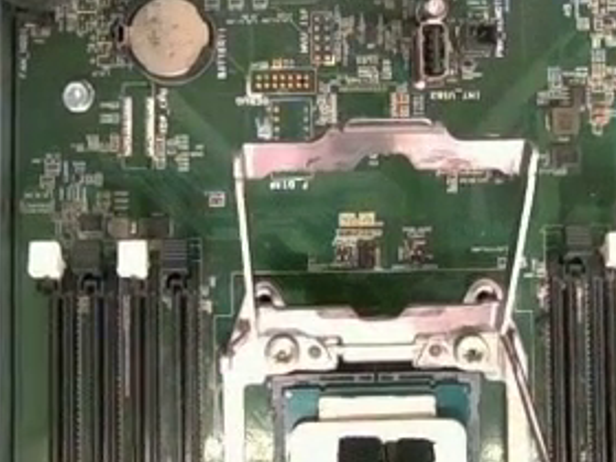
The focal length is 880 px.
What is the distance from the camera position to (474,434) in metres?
0.220

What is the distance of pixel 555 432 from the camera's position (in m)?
0.222

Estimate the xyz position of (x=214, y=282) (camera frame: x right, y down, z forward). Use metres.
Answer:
(-0.023, 0.013, 0.223)

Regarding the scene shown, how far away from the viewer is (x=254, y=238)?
0.222 m

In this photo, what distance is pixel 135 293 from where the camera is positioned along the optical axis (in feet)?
0.709

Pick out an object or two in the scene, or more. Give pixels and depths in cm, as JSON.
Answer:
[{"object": "cpu cover", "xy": [386, 157], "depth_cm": 22.4}]

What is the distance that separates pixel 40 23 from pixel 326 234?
0.296 feet

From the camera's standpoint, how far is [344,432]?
21.4 centimetres

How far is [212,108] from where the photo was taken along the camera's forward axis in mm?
220

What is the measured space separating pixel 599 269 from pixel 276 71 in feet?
0.311

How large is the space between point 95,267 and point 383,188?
0.072 metres

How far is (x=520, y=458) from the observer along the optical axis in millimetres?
222

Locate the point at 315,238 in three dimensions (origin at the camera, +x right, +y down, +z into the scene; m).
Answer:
(0.002, 0.002, 0.222)

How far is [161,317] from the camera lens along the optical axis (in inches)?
8.70

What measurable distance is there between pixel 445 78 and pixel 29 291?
11.7 centimetres
